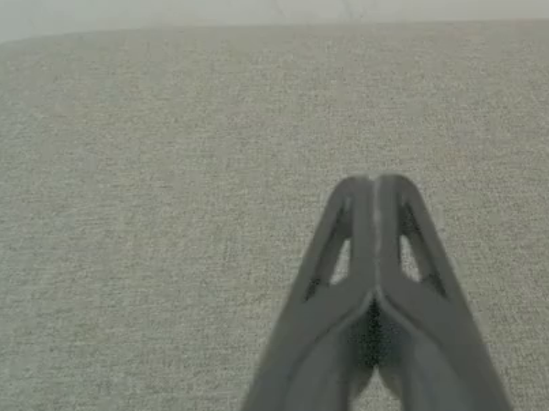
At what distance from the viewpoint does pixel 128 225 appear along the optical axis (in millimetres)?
295

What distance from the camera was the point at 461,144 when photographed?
0.978 feet

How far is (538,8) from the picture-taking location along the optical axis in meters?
0.57

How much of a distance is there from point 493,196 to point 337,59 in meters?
0.15

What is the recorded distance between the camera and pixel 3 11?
2.034ft

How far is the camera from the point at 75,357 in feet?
0.82

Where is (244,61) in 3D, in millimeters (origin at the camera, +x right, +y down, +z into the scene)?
(-19, -85, 400)

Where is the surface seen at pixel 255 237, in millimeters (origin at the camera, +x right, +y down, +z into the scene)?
(-7, 12, 276)

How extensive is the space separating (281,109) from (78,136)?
10.1cm

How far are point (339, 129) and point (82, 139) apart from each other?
0.423ft

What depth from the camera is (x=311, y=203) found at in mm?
284

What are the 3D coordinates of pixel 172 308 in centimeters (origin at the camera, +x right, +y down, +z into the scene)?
(-3.5, 3.5, 25.7)

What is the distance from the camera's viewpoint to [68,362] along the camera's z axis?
24.8cm

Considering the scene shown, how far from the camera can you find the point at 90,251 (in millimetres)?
288

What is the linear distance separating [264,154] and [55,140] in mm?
111

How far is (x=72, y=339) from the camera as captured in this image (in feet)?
0.84
